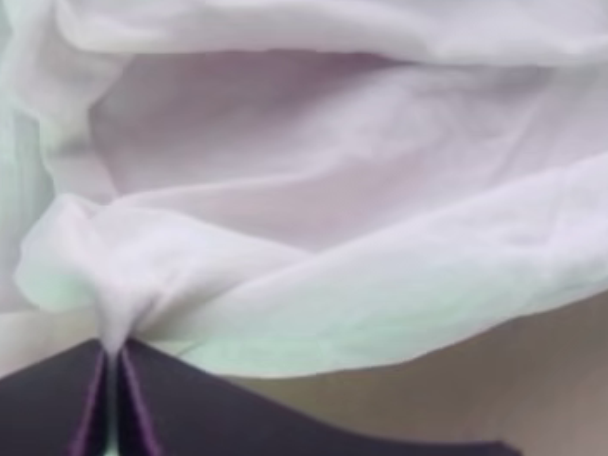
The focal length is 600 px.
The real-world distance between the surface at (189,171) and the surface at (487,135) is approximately 0.139 m.
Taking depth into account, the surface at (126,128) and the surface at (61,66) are 0.032 m apart.
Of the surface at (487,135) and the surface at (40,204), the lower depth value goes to the surface at (40,204).
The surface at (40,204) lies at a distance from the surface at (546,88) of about 0.247 m.
